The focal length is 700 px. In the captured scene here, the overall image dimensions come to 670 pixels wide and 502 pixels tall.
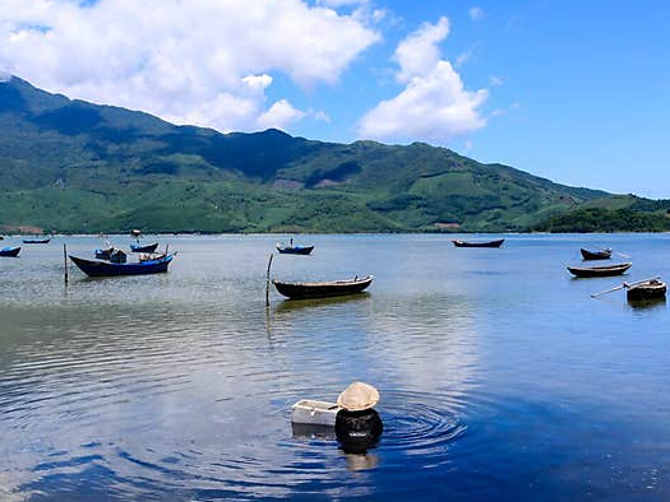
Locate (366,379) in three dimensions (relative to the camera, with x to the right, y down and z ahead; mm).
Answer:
(1236, 4972, 26608)

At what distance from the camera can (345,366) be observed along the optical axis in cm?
2956

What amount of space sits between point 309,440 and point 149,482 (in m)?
4.56

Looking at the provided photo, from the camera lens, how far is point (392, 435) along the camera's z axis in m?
18.9

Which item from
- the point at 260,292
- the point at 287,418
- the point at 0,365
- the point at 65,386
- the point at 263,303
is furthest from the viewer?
the point at 260,292

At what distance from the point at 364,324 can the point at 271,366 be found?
48.8ft

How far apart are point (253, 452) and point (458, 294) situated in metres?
49.6

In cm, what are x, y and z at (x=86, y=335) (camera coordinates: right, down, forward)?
(-1394, 483, 3939)

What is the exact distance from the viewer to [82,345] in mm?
35664

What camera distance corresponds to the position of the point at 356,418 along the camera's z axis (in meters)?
18.2

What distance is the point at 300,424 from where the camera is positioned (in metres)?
19.3

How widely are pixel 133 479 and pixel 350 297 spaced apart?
47334 mm

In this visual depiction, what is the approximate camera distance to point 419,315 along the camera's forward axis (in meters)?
48.7

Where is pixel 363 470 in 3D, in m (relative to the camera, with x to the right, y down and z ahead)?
(0.65, 5.12, 15.92)

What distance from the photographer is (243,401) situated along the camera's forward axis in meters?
23.0

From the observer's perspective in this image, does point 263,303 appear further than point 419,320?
Yes

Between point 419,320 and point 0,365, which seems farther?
point 419,320

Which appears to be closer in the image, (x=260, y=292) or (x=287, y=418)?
(x=287, y=418)

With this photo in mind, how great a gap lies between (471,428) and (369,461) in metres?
4.24

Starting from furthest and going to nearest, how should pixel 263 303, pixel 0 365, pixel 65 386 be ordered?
pixel 263 303 → pixel 0 365 → pixel 65 386

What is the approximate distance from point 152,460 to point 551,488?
944 cm

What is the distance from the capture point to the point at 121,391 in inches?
975

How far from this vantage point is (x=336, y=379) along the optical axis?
2695 centimetres
